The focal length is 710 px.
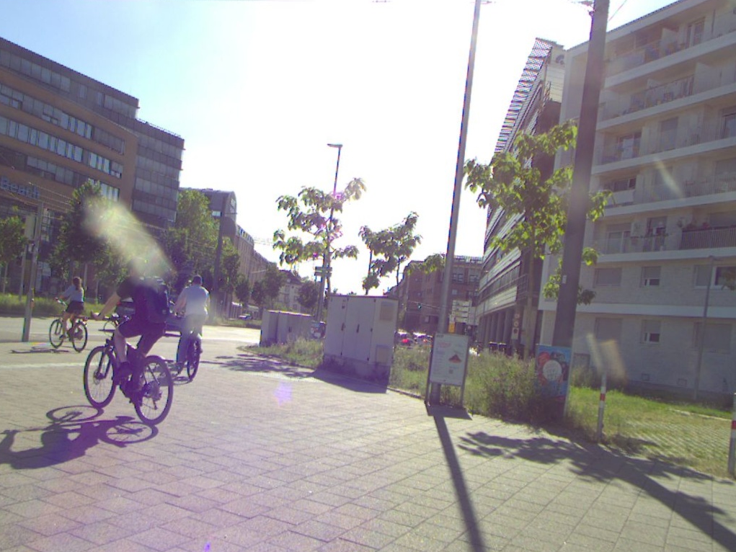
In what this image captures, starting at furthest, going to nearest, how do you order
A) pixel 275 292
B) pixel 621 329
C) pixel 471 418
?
pixel 275 292 > pixel 621 329 > pixel 471 418

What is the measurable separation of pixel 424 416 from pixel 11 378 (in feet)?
20.4

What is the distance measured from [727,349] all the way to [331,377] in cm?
3004

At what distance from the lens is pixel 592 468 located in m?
8.10

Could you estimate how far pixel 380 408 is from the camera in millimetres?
11557

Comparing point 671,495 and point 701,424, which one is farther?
point 701,424

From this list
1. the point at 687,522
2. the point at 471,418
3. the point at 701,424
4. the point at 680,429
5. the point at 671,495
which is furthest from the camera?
the point at 701,424

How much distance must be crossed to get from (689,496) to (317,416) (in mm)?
4559

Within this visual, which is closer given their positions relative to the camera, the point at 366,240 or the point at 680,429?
the point at 680,429

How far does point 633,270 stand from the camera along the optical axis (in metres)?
44.5

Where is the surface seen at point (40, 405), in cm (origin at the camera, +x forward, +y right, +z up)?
(793, -386, -145)

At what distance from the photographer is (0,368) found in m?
11.0

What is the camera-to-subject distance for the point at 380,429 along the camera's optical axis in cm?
920

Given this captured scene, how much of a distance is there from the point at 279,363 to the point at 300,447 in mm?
11958

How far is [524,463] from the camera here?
26.0 ft

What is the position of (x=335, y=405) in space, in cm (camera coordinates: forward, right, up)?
(1118, -53, -198)

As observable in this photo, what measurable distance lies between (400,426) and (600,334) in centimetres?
4002

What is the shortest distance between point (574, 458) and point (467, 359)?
449 centimetres

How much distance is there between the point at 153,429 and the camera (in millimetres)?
7224

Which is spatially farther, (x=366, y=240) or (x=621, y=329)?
(x=621, y=329)

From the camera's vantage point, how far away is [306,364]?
19116 mm

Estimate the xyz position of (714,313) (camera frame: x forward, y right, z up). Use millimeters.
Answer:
(39247, 17775, -1958)

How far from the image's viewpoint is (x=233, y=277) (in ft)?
188
